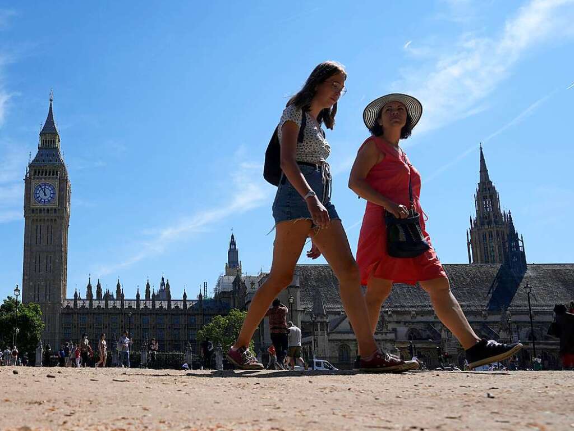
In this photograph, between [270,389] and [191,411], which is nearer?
[191,411]

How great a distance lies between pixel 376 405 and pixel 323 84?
3179 millimetres

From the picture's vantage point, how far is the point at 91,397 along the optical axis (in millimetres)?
3750

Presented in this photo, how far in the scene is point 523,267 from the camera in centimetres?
7482

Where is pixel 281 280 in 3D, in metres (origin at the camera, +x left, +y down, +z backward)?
(0.04, 0.52, -5.41)

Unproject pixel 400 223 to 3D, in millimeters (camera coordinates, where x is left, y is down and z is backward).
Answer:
(-1009, 70, -5938)

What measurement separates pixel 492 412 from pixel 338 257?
7.65 ft

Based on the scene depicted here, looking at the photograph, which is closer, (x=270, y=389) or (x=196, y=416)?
(x=196, y=416)

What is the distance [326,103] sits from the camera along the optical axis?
230 inches

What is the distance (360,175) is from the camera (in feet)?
20.2

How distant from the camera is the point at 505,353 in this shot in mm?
5329

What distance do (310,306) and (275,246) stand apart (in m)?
62.2

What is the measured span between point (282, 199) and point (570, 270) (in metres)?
76.1

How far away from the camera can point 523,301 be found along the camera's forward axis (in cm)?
6964

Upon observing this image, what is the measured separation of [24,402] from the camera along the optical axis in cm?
365

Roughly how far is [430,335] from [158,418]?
62.4 m

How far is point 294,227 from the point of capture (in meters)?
5.31

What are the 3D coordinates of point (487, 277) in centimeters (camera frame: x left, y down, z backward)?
(-2210, 687, -7357)

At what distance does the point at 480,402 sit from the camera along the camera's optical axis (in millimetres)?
3446

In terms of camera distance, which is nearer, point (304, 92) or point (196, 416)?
point (196, 416)

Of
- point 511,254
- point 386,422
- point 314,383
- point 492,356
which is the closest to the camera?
point 386,422

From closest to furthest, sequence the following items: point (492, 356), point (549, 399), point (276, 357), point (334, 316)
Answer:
1. point (549, 399)
2. point (492, 356)
3. point (276, 357)
4. point (334, 316)

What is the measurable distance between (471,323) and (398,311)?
6966 millimetres
